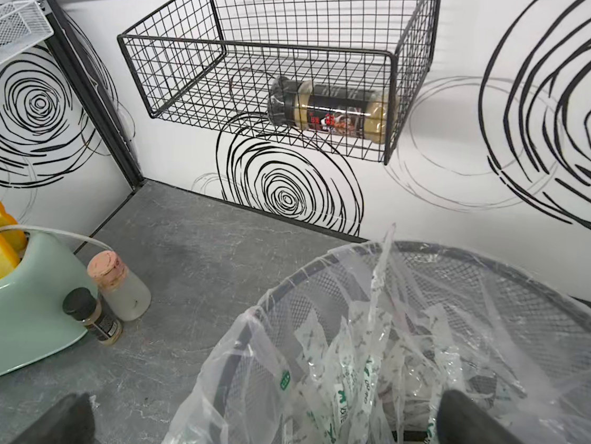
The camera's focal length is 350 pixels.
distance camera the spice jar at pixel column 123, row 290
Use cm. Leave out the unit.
56.1
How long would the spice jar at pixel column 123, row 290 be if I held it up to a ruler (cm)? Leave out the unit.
12.0
